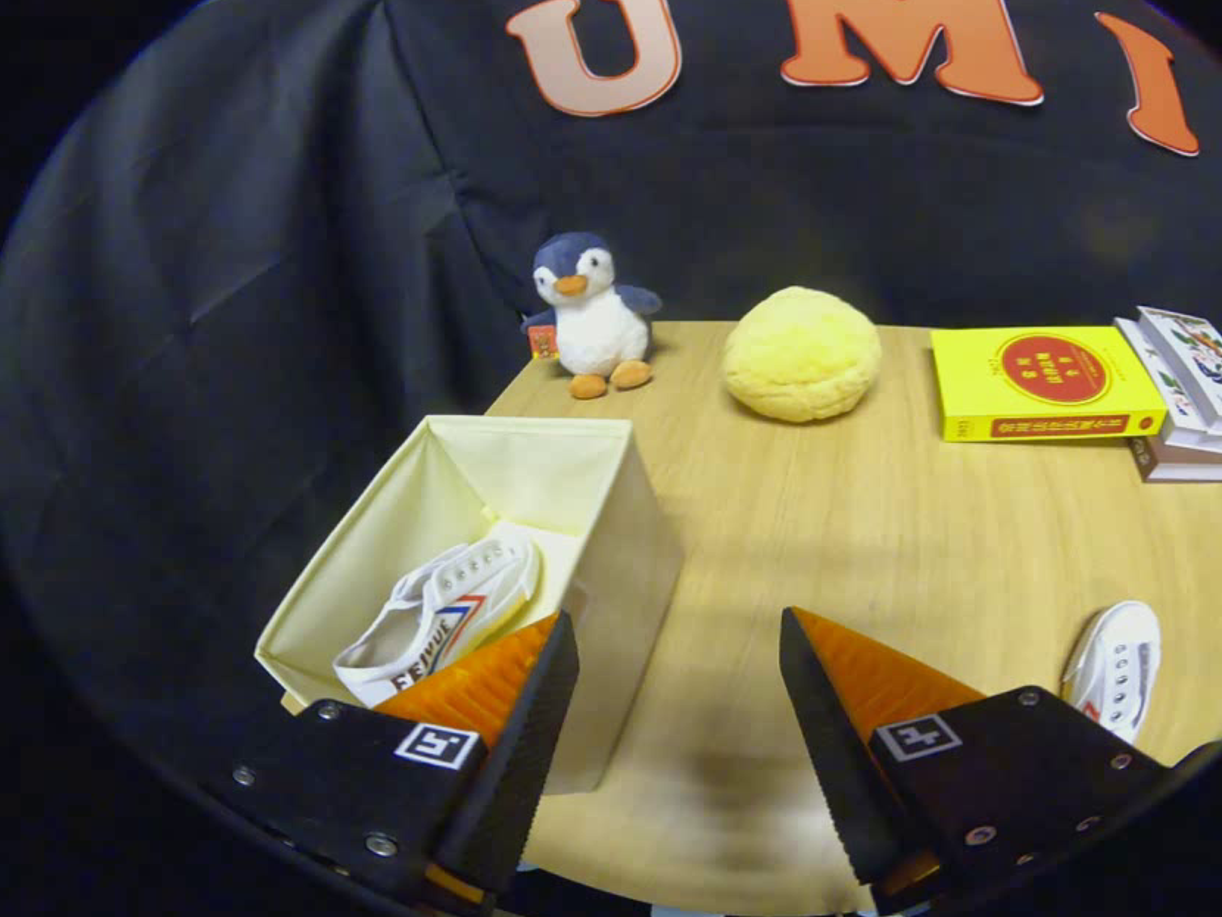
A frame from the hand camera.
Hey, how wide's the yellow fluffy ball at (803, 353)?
15.5 centimeters
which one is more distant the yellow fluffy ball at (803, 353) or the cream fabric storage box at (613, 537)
the yellow fluffy ball
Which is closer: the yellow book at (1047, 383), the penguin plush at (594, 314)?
the yellow book
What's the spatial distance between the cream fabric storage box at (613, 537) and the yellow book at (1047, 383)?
44.8 centimeters
